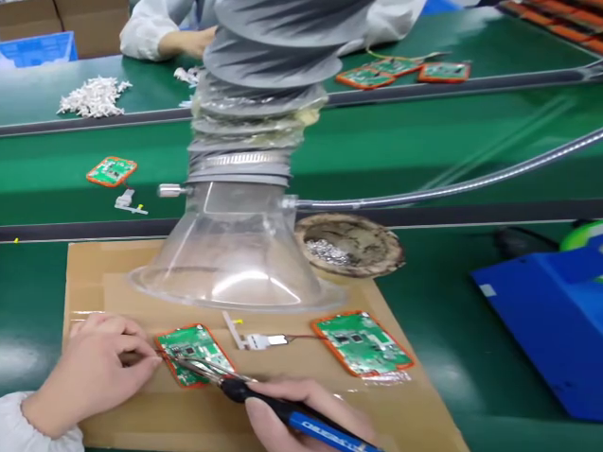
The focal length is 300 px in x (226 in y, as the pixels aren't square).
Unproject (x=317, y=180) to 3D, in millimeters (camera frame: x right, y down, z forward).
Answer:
(44, -186, 1191)

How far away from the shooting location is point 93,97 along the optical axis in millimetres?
561

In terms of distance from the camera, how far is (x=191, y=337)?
0.331m

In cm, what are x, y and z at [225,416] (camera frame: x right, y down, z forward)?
(-5.0, 24.7, 30.2)

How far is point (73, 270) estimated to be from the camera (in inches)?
12.73

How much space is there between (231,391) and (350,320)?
0.187 m

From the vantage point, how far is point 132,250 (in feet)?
1.252

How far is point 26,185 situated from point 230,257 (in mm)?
906

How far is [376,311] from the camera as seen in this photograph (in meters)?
0.451

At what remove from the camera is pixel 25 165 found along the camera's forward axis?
715 millimetres

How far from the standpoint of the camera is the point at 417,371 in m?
0.419

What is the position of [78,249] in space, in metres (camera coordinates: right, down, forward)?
(-0.254, 0.033, 0.344)

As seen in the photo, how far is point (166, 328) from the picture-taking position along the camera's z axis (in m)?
0.327

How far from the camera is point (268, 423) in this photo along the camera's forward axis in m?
0.244
